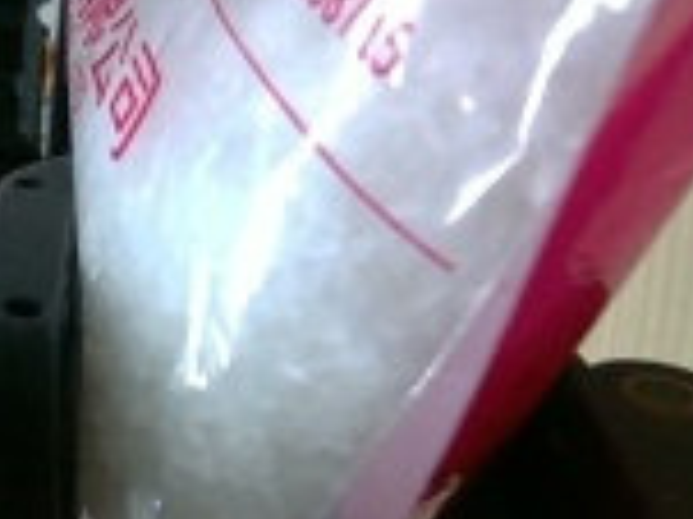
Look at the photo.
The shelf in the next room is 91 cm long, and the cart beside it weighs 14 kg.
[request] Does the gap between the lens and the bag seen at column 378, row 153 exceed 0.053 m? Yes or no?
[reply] Yes
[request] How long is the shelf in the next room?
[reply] 91 cm
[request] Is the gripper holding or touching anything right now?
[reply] It looks like a shiny plastic package is between the dark gripper parts, though a firm grip isn't clear.
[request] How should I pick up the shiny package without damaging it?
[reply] Grip it gently and avoid puncturing the plastic
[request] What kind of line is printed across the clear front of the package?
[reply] A thin, curved pinkish-red line
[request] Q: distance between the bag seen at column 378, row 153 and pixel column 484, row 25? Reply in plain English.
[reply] Best guess: 0.010 m.
